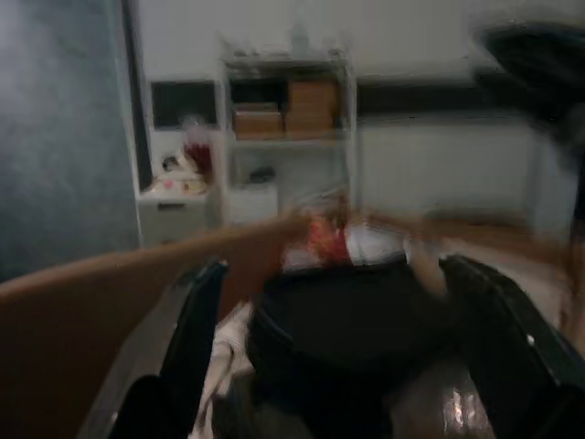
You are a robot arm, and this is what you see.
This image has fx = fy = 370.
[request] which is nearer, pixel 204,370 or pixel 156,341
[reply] Pixel 156,341
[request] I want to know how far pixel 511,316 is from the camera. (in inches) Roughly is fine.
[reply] 3 inches
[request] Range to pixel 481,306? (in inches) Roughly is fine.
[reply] 3 inches
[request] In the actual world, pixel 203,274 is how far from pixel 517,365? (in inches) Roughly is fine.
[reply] 3 inches
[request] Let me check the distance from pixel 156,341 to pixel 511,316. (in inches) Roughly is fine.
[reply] 3 inches
